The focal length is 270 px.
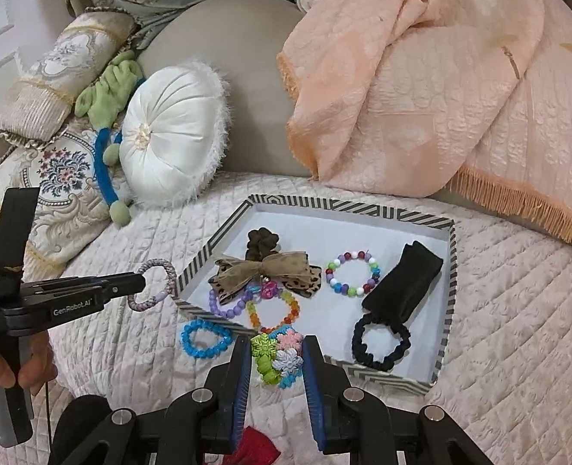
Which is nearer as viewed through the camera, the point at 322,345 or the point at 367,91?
the point at 322,345

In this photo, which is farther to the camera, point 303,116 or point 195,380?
point 303,116

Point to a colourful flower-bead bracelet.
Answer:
(278, 359)

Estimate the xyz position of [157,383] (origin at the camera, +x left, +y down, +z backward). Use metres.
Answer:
(0.150, 0.173, -0.248)

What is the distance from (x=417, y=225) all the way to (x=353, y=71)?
0.258 meters

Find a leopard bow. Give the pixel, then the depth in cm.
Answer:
(264,272), 32.5 cm

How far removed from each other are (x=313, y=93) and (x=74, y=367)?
2.085ft

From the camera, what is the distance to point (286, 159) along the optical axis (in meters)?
0.590

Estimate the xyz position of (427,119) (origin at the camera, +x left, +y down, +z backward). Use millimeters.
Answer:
(-208, -176, -330)

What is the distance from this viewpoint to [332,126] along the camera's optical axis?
0.429 metres

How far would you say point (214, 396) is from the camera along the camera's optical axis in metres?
0.069

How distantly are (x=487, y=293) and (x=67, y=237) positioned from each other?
889mm

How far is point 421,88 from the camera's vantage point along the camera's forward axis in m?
0.322

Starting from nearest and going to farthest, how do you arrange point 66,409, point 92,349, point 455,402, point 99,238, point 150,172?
1. point 455,402
2. point 66,409
3. point 92,349
4. point 150,172
5. point 99,238

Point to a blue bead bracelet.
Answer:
(203, 337)

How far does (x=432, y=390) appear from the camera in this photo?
0.189 metres

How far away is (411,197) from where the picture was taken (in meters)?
0.421

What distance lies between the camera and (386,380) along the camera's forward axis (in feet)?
0.632

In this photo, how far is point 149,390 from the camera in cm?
24.3

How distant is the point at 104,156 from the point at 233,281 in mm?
634

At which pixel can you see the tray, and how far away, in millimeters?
[303,201], 416 millimeters
